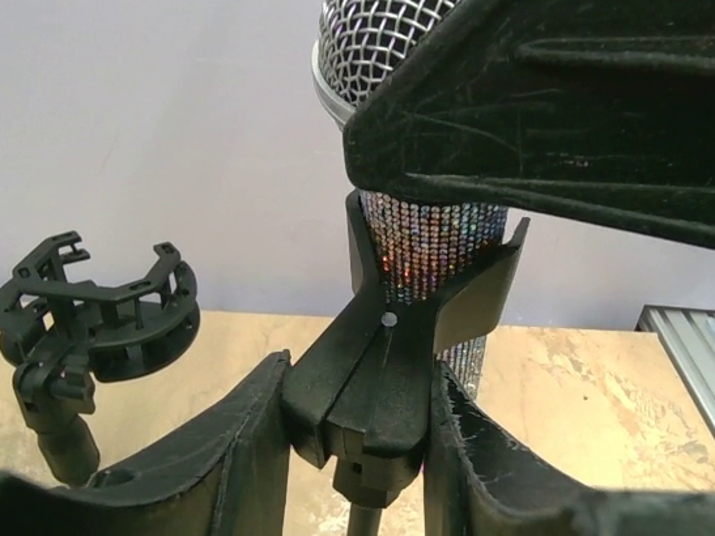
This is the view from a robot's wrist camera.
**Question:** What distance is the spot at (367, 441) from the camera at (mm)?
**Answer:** Its depth is about 109 millimetres.

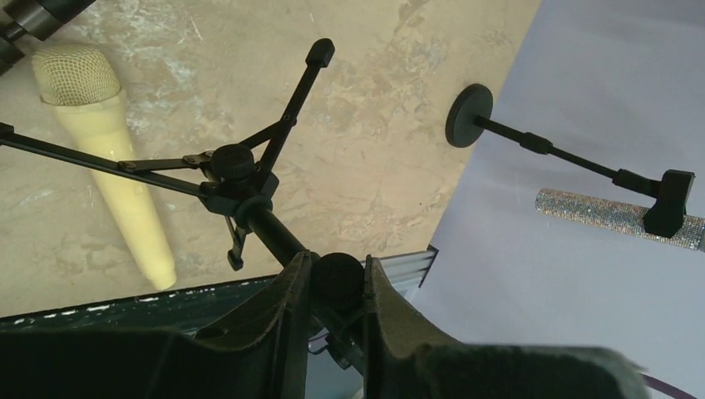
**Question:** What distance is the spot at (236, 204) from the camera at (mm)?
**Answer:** Its depth is about 186 millimetres.

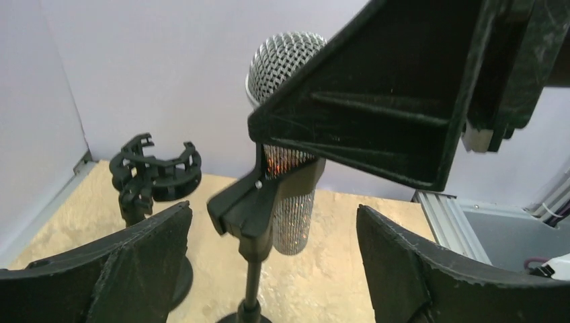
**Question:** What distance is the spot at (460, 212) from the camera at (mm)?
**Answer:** Its depth is about 639 millimetres.

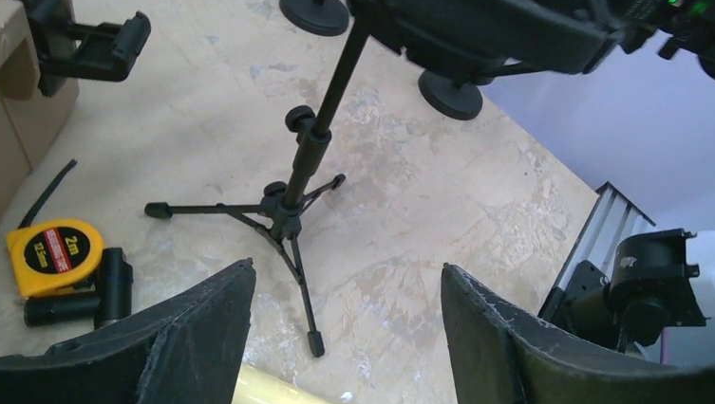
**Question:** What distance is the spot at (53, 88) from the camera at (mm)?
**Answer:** Its depth is about 284 millimetres.

